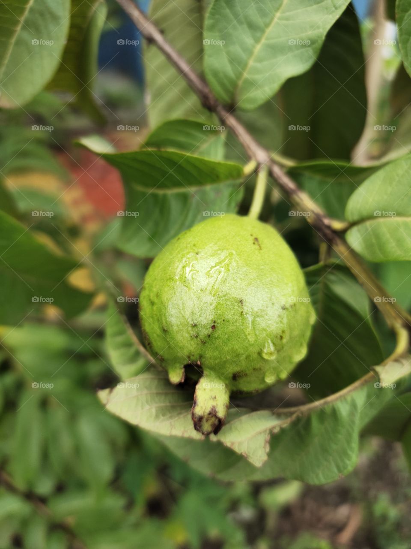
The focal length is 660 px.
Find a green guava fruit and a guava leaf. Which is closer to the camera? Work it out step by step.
Green guava fruit: pixel (226, 311), depth ≈ 21.0 cm
Guava leaf: pixel (296, 443), depth ≈ 24.1 cm
Comparison: 21.0 < 24.1
Closer to the camera: green guava fruit
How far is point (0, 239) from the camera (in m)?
0.274
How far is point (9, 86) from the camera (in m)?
0.268
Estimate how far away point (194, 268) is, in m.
0.215
